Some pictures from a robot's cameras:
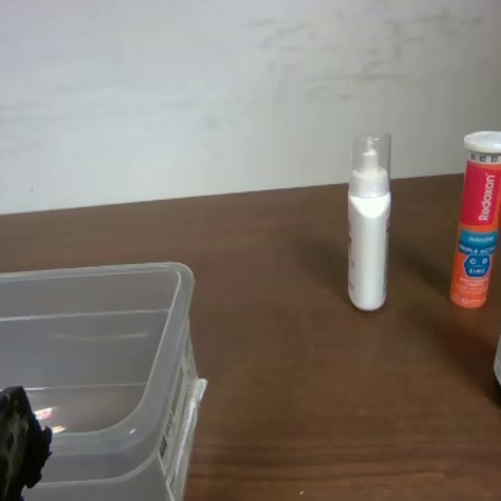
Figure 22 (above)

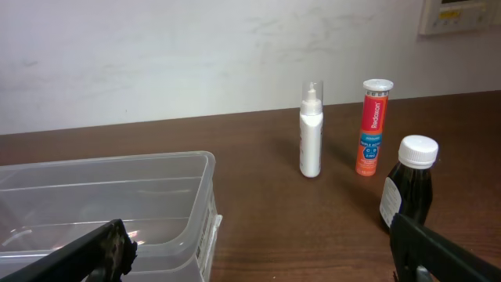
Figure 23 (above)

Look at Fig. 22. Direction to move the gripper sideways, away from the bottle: left.
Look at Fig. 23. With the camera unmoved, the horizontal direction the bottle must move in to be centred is left.
